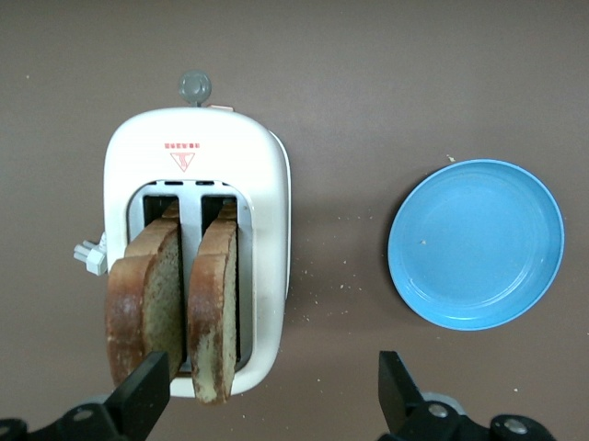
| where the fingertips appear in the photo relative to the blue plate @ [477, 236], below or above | below |
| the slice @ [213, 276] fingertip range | 5.7 cm |
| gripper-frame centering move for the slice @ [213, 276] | left 3.5 cm, up 3.2 cm |
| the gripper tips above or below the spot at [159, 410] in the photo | above |
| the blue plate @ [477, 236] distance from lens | 41.5 cm |
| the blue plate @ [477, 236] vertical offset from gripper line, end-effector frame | up 2.6 cm |
